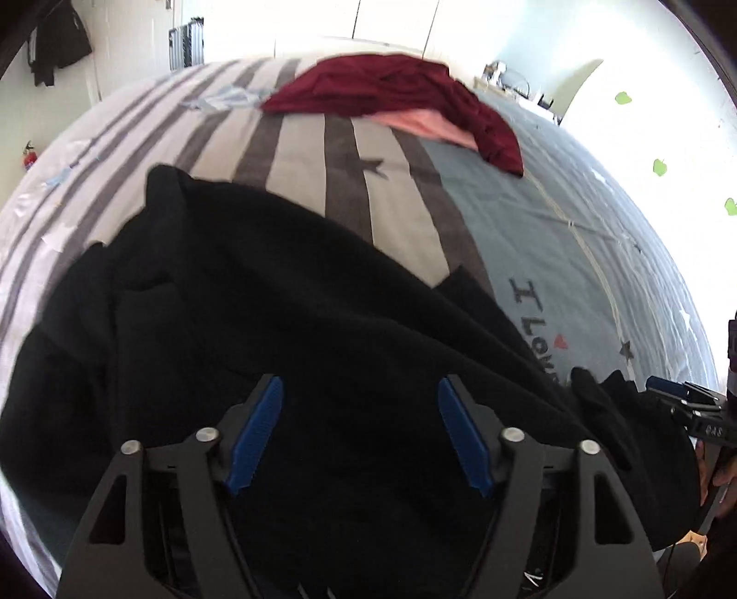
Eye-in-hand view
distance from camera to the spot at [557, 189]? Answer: The spot at [557, 189] is at a depth of 41.2cm.
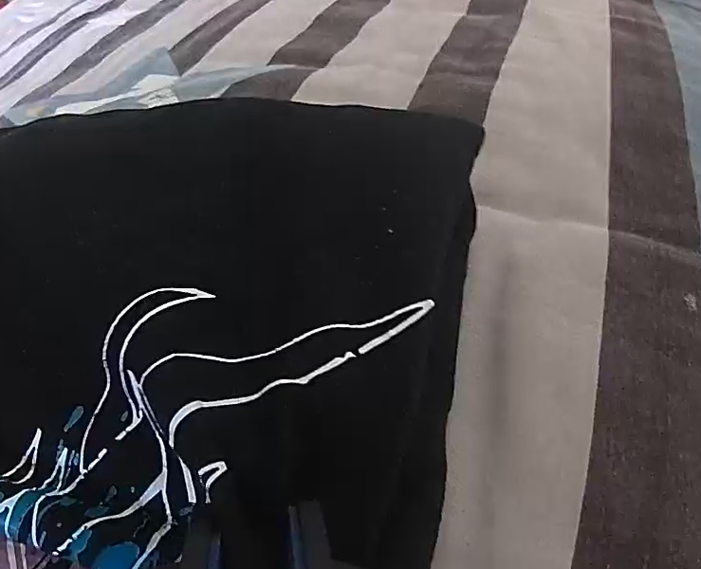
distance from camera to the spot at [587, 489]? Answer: The spot at [587, 489] is at a depth of 14.4cm.
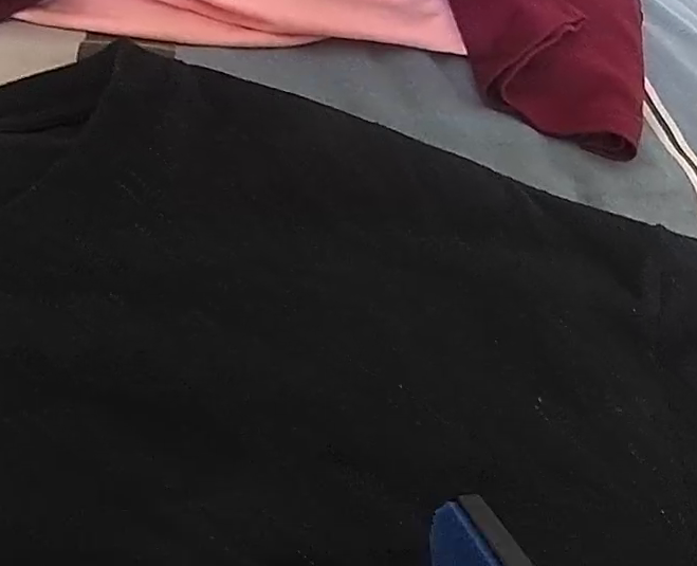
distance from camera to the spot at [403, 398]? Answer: The spot at [403, 398] is at a depth of 16.7cm.
